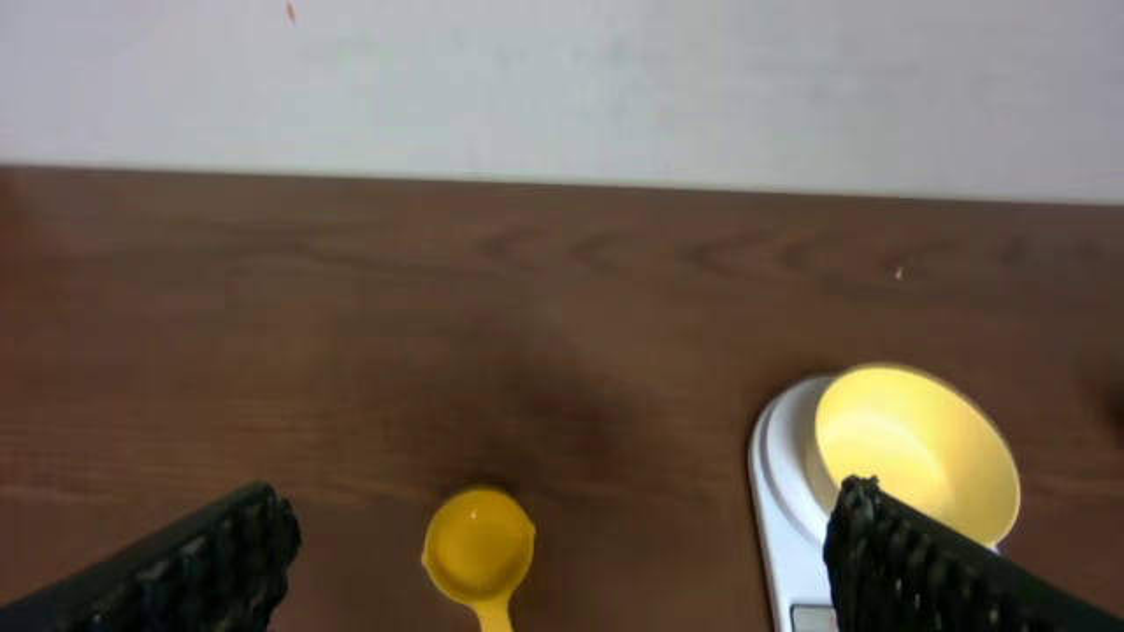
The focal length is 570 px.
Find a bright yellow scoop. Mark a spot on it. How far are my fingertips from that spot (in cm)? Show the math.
Where the fingertips would meet: at (560, 518), depth ≈ 9.5 cm
Bright yellow scoop: at (478, 552), depth ≈ 36.4 cm
Forward = object depth - fingertip depth = 36.4 - 9.5 = 26.9 cm
Right of the fingertips ≈ -5.5 cm
Down from the fingertips ≈ 11.7 cm
Straight-line distance = √(forward² + right² + down²) = √(26.9² + (-5.5)² + 11.7²) = 29.8 cm
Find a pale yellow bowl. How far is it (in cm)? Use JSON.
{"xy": [903, 432], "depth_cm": 39.0}
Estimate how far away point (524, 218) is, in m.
0.57
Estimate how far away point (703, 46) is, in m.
0.51
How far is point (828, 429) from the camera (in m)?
0.39
